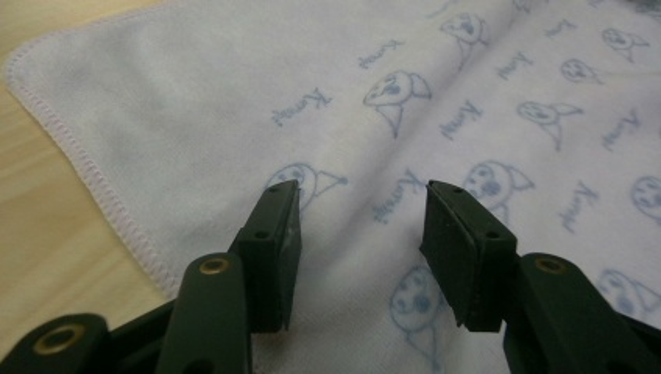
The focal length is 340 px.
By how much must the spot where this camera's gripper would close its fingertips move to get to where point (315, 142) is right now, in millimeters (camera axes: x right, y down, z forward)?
(-15, -22, 6)

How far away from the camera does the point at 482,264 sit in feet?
0.227

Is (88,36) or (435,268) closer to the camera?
(435,268)

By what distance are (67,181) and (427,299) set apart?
11.8 cm

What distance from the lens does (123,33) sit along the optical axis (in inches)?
5.57

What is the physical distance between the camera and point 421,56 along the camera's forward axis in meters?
0.159

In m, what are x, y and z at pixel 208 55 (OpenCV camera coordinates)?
(-0.049, -0.053, 0.137)

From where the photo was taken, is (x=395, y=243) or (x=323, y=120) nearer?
(x=395, y=243)

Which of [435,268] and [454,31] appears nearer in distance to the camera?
[435,268]

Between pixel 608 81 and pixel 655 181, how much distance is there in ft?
0.199

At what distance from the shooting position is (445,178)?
0.123 meters

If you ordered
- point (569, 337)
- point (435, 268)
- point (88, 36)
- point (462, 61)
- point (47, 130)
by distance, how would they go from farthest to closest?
point (462, 61), point (88, 36), point (47, 130), point (435, 268), point (569, 337)

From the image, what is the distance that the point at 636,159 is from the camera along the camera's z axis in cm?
15.1

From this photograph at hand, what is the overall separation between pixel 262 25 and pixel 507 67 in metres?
0.125

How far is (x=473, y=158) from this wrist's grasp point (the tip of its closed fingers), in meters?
0.052

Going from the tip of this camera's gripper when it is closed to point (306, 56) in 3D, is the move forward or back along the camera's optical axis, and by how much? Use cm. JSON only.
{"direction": "forward", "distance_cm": 3.7}

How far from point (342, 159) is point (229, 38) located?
3.25 inches

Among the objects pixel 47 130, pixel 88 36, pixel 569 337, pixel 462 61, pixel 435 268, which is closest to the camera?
pixel 569 337

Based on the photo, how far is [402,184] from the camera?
11.5cm

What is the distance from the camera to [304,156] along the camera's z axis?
4.45 inches

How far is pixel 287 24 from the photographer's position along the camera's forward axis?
160 millimetres

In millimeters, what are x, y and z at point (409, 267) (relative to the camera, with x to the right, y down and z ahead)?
(23, 23, 97)

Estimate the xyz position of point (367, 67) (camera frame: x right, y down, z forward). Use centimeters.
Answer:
(1.7, -5.4, 15.3)

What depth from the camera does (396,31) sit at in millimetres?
173

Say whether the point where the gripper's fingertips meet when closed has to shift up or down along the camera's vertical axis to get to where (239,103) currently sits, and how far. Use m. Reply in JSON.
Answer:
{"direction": "up", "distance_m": 0.037}

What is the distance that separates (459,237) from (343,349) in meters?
0.041

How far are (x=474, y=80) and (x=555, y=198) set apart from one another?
70 millimetres
